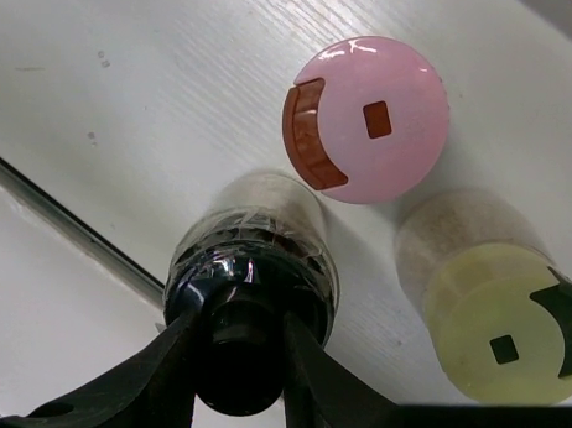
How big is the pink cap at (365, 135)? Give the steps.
Actual size ≈ 4.5 cm
Edges: (365, 37), (365, 202)
Size in pixels = 202 - 37 = 165 px
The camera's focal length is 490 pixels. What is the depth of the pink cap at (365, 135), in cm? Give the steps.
Distance from the camera = focal length × actual size / size in pixels = 490 × 4.5 / 165 = 13.4 cm
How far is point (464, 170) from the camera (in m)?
0.233
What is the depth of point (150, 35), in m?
0.243
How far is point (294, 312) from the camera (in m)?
0.147
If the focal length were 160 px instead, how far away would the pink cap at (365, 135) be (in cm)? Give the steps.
Distance from the camera = focal length × actual size / size in pixels = 160 × 4.5 / 165 = 4.4 cm
